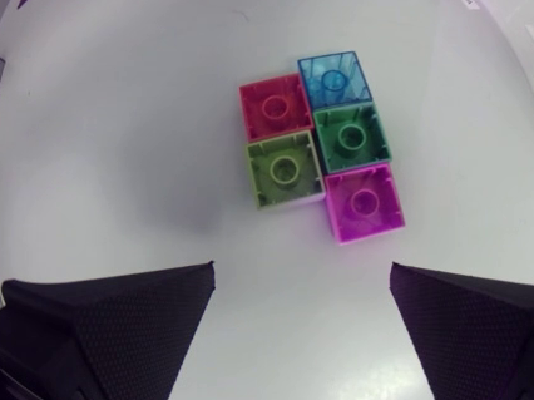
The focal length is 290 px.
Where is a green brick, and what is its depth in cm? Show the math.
Position in the image: (355, 148)
Opposite edges: (345, 107), (358, 167)
Apparent size = sqrt((358 - 345)^2 + (167 - 107)^2) = 61 px
Real size: about 3.0 cm
Distance = focal length * real size / apparent size = 290 * 3.0 / 61 = 14.3 cm
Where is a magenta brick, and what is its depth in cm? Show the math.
Position in the image: (365, 213)
Opposite edges: (328, 211), (396, 193)
Apparent size = sqrt((396 - 328)^2 + (211 - 193)^2) = 70 px
Real size: about 3.3 cm
Distance = focal length * real size / apparent size = 290 * 3.3 / 70 = 13.7 cm
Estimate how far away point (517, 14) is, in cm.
17.2
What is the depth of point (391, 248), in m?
0.146
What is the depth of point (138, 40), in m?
0.167
